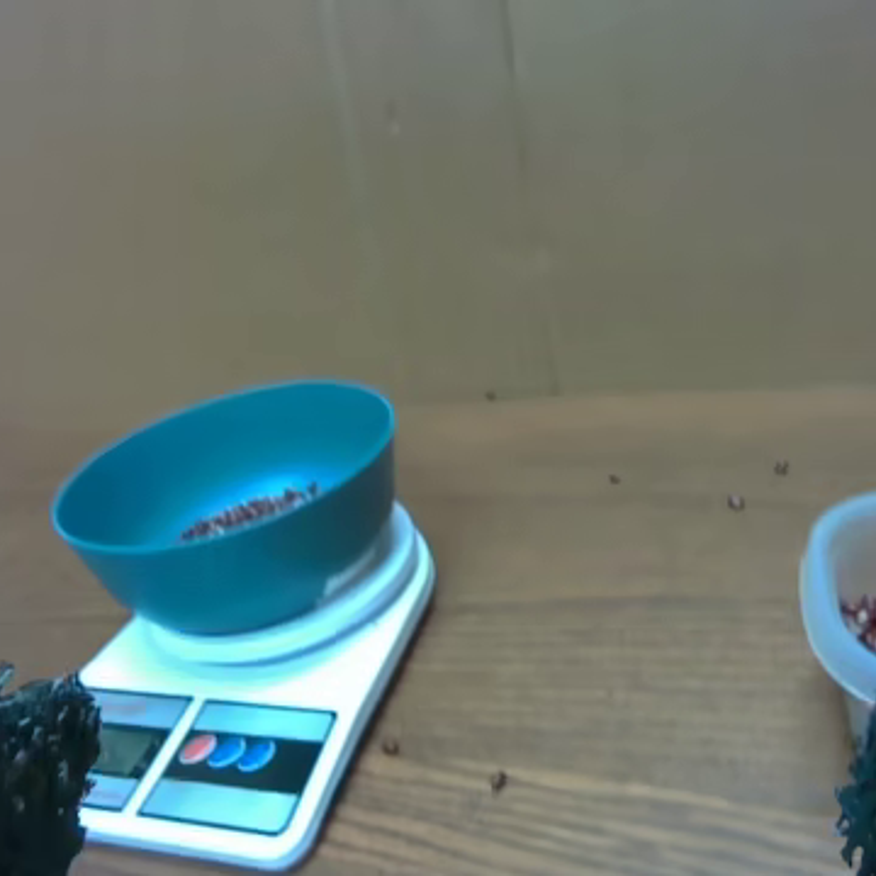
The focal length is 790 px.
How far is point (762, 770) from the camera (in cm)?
29.9
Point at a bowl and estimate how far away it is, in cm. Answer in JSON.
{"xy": [273, 439], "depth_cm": 46.8}
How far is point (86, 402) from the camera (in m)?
0.816
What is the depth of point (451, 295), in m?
0.639
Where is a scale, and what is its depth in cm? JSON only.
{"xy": [234, 709], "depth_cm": 34.4}
